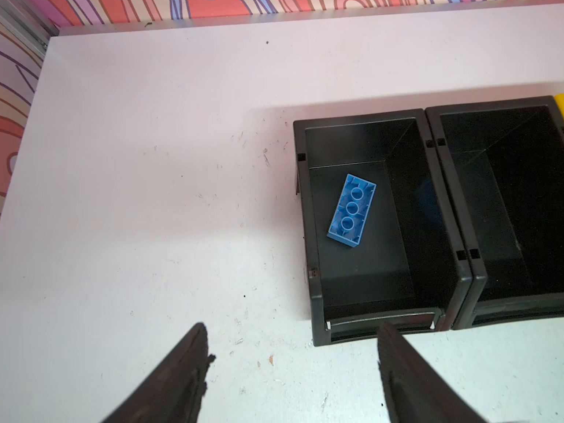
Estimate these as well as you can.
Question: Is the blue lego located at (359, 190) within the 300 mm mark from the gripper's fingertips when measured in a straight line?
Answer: yes

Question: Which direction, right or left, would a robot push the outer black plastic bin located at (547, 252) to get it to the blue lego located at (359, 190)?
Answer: left

